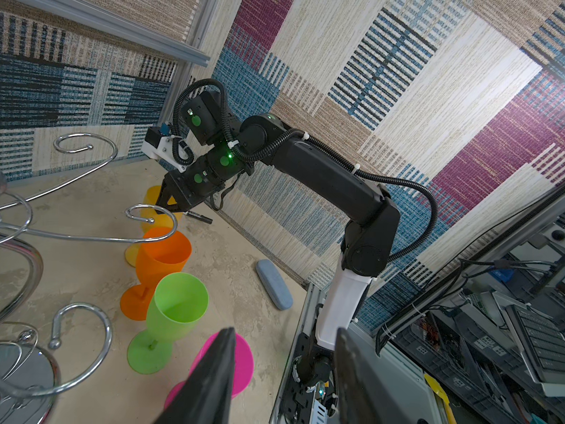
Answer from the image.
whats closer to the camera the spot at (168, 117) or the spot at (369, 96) the spot at (369, 96)
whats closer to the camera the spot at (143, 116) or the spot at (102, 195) the spot at (102, 195)
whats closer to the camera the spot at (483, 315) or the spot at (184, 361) the spot at (184, 361)
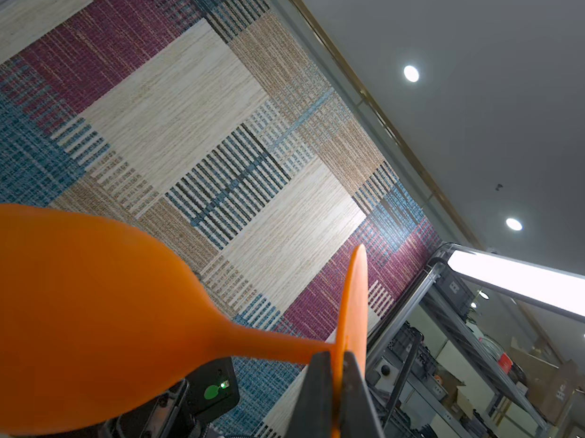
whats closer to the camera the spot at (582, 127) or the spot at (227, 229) the spot at (227, 229)
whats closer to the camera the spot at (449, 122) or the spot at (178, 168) the spot at (178, 168)
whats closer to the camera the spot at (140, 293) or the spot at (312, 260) the spot at (140, 293)
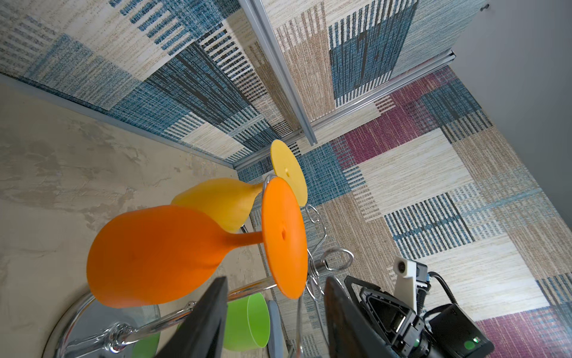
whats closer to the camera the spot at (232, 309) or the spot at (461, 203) the spot at (232, 309)
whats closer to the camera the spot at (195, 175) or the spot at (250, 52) the spot at (250, 52)
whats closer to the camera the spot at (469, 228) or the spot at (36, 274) the spot at (36, 274)
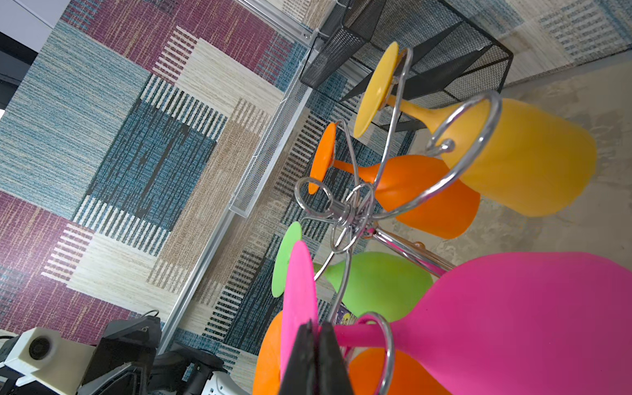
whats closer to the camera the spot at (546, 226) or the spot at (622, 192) the spot at (622, 192)
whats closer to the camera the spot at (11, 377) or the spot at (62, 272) the spot at (11, 377)
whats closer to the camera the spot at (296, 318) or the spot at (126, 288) the spot at (296, 318)
